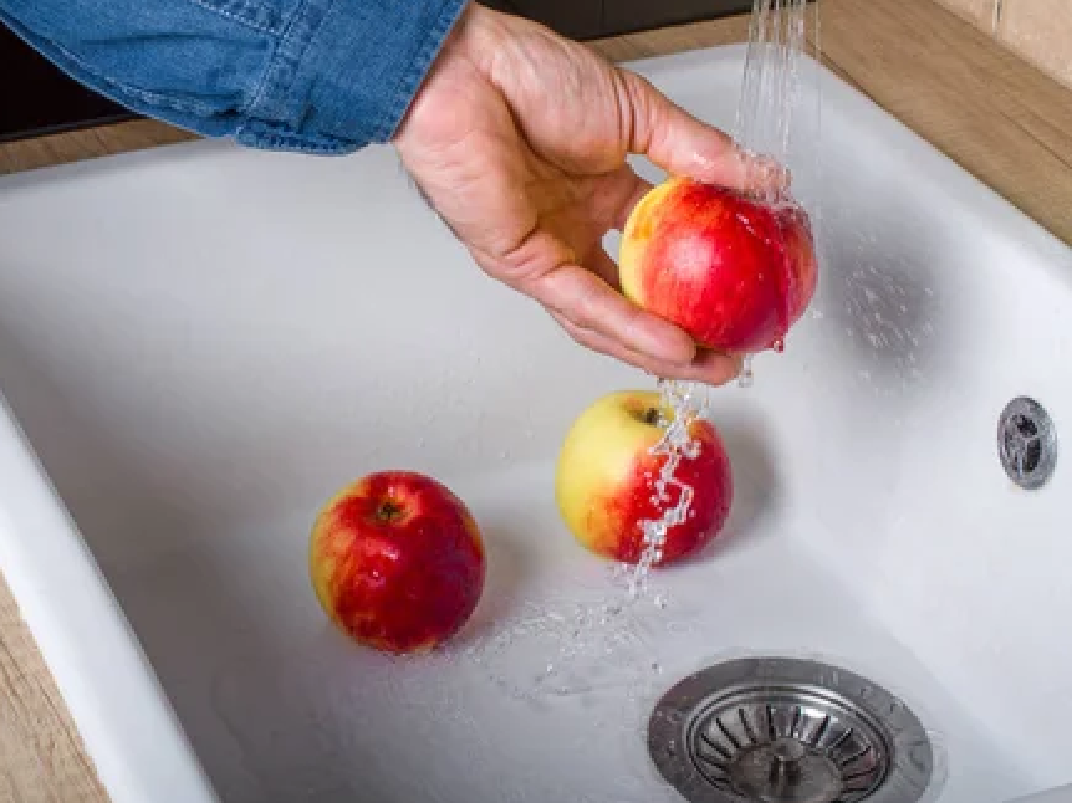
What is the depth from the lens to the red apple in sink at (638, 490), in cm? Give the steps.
Opposite edges: (554, 477), (732, 477)
Physical size across the view ≈ 8.6 cm
Size in pixels = 732 - 554 = 178 px
Focal length ≈ 2020 px
Depth = focal length * physical size / size in pixels = 2020 * 8.6 / 178 = 97.6 cm
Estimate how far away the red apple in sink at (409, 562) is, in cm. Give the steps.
Opposite edges: (397, 470), (397, 654)
Physical size across the view ≈ 8.6 cm
Size in pixels = 654 - 470 = 184 px
Depth = focal length * physical size / size in pixels = 2020 * 8.6 / 184 = 94.4 cm
